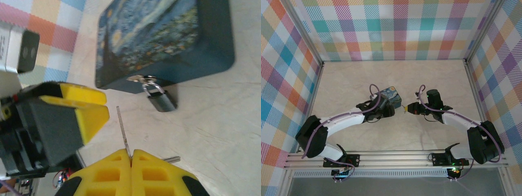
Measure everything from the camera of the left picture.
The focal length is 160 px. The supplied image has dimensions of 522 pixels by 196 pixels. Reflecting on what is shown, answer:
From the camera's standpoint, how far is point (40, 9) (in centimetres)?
58.8

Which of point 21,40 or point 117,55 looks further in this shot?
point 117,55

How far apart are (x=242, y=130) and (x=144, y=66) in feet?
0.36

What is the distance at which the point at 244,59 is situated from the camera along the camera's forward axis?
0.16 m

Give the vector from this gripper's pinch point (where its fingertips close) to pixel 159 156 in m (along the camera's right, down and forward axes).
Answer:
(0.042, 0.045, 0.128)

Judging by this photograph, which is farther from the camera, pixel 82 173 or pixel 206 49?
pixel 206 49

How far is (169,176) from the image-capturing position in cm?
6.4

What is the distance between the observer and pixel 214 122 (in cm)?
17.1

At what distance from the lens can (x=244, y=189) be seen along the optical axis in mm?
142

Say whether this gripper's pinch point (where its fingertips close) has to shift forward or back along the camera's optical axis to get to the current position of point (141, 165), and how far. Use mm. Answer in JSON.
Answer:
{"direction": "back", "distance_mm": 21}

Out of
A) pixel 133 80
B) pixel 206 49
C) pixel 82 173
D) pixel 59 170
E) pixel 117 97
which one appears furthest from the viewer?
pixel 59 170

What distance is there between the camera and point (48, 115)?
0.13 meters

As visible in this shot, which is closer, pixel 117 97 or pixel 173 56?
pixel 173 56

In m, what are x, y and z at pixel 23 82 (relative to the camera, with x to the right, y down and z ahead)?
(-0.417, -0.065, 0.630)

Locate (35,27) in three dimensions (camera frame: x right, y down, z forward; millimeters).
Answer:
(-350, -268, 597)

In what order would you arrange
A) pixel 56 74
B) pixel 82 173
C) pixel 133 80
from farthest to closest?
pixel 56 74
pixel 133 80
pixel 82 173

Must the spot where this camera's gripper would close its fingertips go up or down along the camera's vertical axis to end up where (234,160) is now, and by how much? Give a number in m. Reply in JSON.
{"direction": "down", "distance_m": 0.024}

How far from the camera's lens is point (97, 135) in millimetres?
376

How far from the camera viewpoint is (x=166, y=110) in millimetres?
210

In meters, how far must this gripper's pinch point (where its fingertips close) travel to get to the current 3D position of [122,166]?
0.02

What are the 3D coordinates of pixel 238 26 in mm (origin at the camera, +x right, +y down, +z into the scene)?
(114, -74, 165)

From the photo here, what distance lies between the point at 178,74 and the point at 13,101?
0.575ft

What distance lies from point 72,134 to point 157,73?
107 mm

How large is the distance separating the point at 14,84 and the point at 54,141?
96 millimetres

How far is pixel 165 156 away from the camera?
21.4 cm

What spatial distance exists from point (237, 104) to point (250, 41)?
2.43 inches

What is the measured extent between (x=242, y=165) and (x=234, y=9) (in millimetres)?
159
